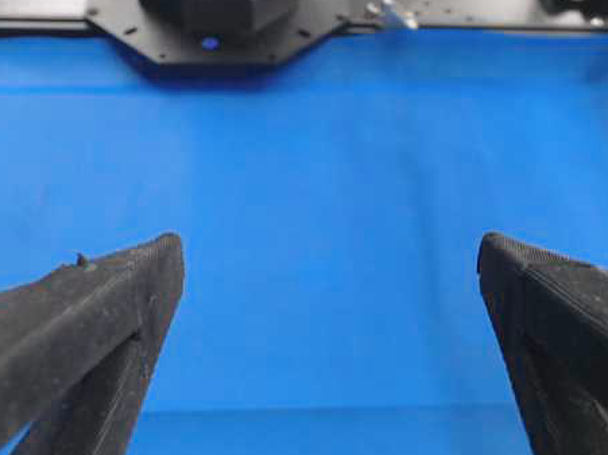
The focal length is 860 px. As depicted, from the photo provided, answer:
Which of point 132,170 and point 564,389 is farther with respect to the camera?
point 132,170

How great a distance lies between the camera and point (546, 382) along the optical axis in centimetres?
13.5

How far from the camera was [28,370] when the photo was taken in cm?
10.3

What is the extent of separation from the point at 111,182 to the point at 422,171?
207 millimetres

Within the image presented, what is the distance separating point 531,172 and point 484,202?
4.8 cm

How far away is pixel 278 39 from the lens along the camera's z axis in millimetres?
631

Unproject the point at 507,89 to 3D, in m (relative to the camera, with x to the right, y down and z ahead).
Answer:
(0.155, -0.105, 0.648)

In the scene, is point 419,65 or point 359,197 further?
point 419,65

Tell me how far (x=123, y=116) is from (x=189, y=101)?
4.8cm

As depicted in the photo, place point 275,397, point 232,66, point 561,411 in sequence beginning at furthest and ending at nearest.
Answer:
1. point 232,66
2. point 275,397
3. point 561,411

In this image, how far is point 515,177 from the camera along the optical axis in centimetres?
58.4

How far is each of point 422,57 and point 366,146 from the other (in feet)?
0.334

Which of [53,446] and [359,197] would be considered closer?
[53,446]

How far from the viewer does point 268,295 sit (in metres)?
0.505

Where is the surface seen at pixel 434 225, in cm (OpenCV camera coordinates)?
(8.4, -0.1, 54.9)

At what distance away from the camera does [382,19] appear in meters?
0.669

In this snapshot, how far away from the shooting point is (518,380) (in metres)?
0.141

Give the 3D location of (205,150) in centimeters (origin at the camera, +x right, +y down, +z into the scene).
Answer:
(-6.7, -5.3, 58.2)

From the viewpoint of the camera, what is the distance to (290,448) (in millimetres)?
441

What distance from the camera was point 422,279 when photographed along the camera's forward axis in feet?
1.706

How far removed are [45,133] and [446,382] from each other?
0.315 metres

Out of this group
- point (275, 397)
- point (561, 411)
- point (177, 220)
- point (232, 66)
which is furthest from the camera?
point (232, 66)

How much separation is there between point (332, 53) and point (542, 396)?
1.760 feet
